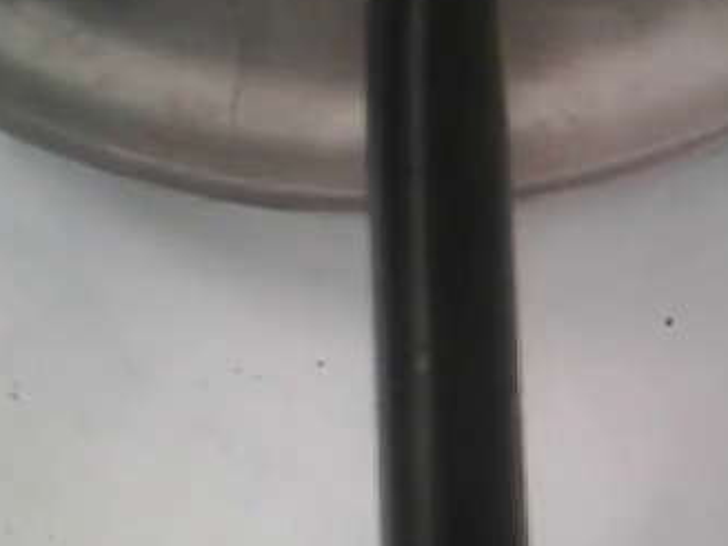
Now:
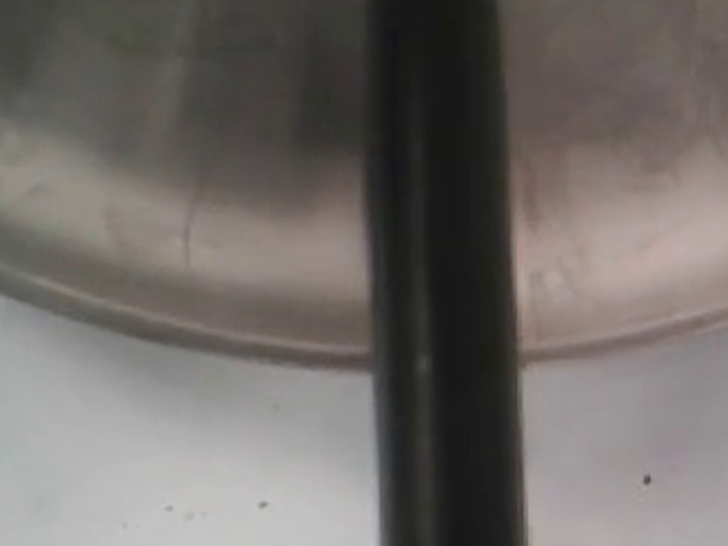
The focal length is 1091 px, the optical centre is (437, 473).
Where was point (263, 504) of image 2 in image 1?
[320, 365]
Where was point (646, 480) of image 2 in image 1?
[667, 322]
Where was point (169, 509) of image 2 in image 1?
[239, 371]
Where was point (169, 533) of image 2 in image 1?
[240, 393]
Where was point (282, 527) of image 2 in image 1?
[339, 381]
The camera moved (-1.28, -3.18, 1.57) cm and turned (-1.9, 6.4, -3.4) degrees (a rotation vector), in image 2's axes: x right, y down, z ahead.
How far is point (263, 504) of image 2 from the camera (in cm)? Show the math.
In image 1: (320, 365)
Lens distortion: small
With the camera's turn undone = (320, 365) rotated by (1.9, -6.4, 3.4) degrees = (202, 315)
Parallax in y = 315 - 504 = -189 px
Pixels from centre = 315 - 473 = -158 px
Depth = (focal length * move down - pixels from centre * move ahead) / parallax = (1091 * (-3.18) - (-158) * 1.57) / (-189) = (-3469.38 - (-248.06)) / (-189) = -3221.32 / (-189) = 17.0 cm
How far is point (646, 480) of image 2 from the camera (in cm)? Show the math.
In image 1: (667, 322)
Lens distortion: small
With the camera's turn undone = (667, 322) rotated by (1.9, -6.4, 3.4) degrees = (552, 298)
Parallax in y = 298 - 480 = -182 px
Pixels from centre = 298 - 473 = -175 px
Depth = (focal length * move down - pixels from centre * move ahead) / parallax = (1091 * (-3.18) - (-175) * 1.57) / (-182) = (-3469.38 - (-274.75)) / (-182) = -3194.63 / (-182) = 17.6 cm
